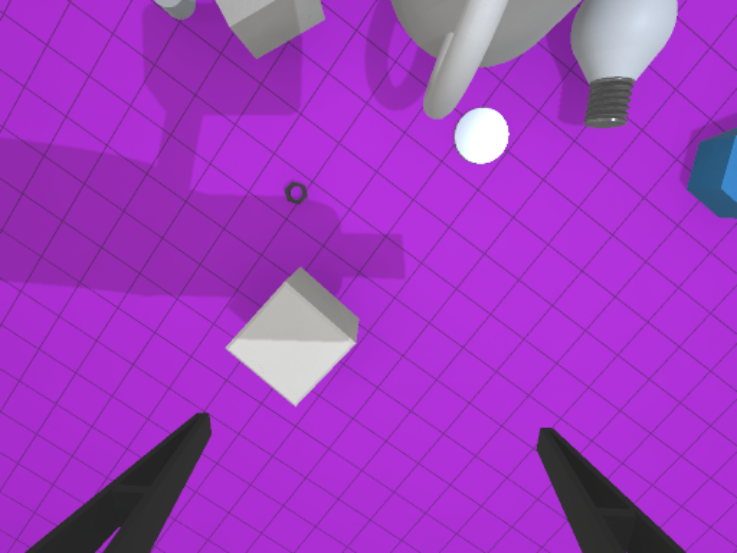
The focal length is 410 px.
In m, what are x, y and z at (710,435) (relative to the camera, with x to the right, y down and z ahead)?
(0.186, 0.086, 0.224)

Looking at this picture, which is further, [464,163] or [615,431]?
[615,431]

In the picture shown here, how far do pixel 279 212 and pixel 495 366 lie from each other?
137mm

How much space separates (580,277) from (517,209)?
0.158ft

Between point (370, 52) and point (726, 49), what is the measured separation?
163 millimetres

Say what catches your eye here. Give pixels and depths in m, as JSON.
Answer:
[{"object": "block", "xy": [297, 337], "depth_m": 0.175}, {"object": "coin", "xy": [481, 136], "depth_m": 0.195}, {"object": "bulb", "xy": [618, 51], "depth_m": 0.161}, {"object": "nut", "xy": [288, 193], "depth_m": 0.199}]

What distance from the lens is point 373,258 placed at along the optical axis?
8.21 inches

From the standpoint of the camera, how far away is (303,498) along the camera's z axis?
9.22 inches

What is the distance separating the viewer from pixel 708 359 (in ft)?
0.710

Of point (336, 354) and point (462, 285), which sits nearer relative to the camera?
point (336, 354)

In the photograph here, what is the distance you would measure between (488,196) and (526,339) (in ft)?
0.251

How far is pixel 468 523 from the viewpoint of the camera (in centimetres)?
23.6

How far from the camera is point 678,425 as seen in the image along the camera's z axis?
0.733 feet

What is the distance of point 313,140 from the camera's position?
198mm

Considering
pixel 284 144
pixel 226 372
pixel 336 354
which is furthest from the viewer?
pixel 226 372

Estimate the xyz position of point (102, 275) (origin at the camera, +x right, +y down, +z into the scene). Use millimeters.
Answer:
(-136, 0, 212)

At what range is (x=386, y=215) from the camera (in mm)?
204

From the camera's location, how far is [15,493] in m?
0.236
